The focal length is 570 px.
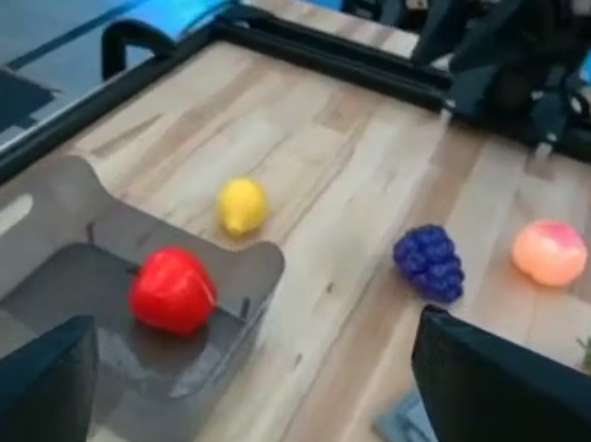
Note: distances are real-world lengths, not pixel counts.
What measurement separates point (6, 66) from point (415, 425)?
2.568 metres

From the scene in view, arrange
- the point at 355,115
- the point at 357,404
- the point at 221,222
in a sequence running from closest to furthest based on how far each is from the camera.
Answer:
the point at 357,404 → the point at 221,222 → the point at 355,115

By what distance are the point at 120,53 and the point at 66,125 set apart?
0.616 feet

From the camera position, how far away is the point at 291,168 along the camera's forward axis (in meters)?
0.580

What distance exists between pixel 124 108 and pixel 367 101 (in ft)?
0.933

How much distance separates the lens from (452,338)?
96 millimetres

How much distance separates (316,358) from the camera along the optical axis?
415 mm

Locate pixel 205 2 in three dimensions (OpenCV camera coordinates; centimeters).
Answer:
(-50.6, -121.6, 316.5)

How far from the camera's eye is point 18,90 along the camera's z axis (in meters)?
2.257

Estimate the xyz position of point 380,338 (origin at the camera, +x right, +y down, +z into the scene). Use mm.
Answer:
(61, 88, 439)

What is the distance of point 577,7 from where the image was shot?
1.410ft

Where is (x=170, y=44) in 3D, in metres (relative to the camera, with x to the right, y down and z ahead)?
(-0.151, -0.212, 0.677)

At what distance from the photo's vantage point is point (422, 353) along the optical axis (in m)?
0.108

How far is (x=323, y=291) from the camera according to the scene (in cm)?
46.3

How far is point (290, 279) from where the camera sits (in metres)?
0.467

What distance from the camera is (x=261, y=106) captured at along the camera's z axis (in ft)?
2.161

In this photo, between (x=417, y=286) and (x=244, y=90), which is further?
(x=244, y=90)

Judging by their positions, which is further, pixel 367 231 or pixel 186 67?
pixel 186 67

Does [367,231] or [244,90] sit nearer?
[367,231]

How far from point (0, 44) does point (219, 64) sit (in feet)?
7.541

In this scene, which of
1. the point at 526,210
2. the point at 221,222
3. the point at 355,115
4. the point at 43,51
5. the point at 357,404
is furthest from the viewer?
the point at 43,51

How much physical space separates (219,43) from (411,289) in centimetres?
44.9

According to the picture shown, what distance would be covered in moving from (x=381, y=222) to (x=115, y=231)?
241 millimetres
